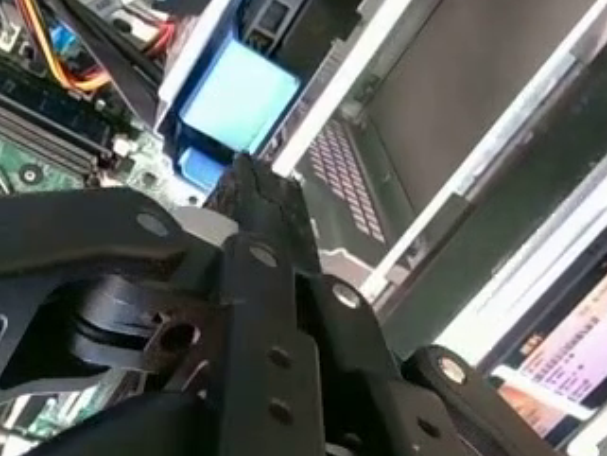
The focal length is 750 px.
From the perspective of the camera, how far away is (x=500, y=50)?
0.27 m

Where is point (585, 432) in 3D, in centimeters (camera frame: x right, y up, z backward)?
(17.7, -13.0, -49.5)

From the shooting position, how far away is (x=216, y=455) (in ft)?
0.24

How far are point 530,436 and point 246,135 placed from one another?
119 millimetres

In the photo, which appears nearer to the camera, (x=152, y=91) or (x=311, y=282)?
(x=311, y=282)

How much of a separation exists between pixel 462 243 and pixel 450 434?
120 millimetres

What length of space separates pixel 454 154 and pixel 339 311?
154 mm

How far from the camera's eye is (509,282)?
43.8 centimetres

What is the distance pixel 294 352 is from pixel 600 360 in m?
0.40

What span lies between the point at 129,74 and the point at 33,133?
9.1cm

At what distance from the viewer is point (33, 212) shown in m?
0.10

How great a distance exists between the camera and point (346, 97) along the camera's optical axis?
0.37m

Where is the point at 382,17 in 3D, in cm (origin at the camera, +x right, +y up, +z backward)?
(2.0, 5.4, -19.9)

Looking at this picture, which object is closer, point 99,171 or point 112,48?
point 112,48

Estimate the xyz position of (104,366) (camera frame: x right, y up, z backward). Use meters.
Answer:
(-0.029, -0.020, -0.107)

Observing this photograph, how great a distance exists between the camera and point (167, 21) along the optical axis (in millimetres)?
277

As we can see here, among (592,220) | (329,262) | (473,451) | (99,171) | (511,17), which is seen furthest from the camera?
(592,220)

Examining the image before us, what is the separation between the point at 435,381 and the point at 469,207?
3.94 inches

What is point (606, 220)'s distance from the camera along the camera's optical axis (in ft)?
1.39

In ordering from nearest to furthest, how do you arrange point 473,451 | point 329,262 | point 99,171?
point 473,451 < point 329,262 < point 99,171

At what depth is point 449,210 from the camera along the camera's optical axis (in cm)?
21.2

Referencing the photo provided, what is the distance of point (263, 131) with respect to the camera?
206 mm

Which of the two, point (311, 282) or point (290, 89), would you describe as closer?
point (311, 282)
